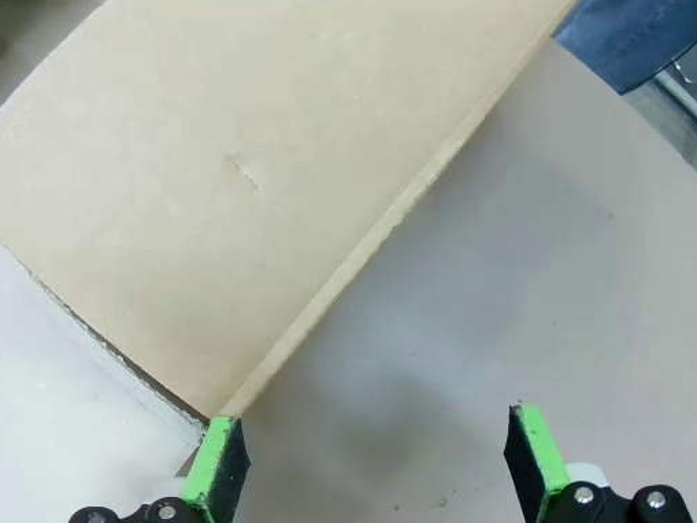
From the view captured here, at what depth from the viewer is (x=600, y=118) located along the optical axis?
12.15 inches

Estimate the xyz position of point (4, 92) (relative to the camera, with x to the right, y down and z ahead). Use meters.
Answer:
(-0.228, -0.115, 0.259)

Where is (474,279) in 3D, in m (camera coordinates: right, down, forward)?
(0.071, 0.010, 0.274)

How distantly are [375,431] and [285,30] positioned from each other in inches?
7.76

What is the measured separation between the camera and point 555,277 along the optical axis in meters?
0.280

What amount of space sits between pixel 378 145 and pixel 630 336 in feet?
0.733

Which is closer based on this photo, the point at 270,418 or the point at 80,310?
the point at 80,310

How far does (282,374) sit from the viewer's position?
0.825 feet

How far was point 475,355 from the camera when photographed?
0.266m

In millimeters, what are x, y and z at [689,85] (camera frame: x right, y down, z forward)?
(1196, -636, 1377)

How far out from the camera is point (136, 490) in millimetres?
145

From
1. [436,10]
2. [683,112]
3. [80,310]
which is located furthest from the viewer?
[683,112]

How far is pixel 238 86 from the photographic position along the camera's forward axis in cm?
14.9

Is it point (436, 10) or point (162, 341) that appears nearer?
point (162, 341)

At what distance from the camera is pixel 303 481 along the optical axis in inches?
9.52

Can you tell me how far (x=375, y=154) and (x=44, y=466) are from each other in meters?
0.160

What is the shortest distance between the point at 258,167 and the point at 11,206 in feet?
0.260

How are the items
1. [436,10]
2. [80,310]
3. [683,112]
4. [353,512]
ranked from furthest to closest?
[683,112]
[353,512]
[436,10]
[80,310]

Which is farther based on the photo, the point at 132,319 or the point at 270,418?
the point at 270,418

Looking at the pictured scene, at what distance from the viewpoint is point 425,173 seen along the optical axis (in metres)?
0.169

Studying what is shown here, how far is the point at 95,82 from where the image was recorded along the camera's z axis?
134 millimetres

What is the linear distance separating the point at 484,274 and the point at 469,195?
48mm
